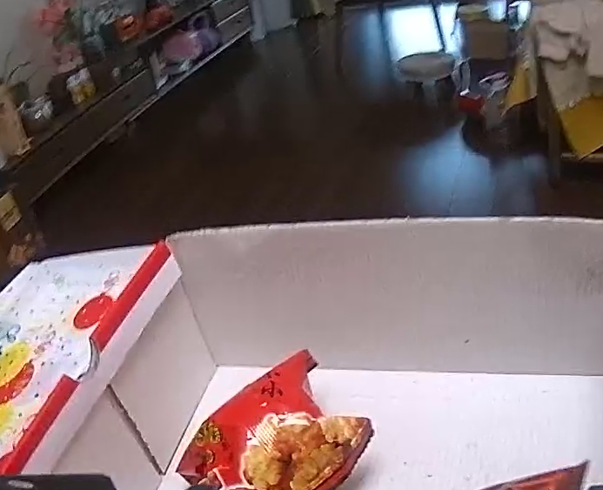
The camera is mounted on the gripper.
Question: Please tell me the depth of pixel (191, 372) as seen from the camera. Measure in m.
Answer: Around 0.423 meters.

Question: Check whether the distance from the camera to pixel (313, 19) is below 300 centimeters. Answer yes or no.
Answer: No.

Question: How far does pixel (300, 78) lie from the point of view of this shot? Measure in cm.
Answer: Around 350.1 centimeters.

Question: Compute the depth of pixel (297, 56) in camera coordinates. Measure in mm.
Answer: Around 3911 millimeters.

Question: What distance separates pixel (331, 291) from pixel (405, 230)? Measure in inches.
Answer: Around 2.6 inches.

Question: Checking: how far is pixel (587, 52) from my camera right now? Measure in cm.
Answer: Around 162.1 centimeters.

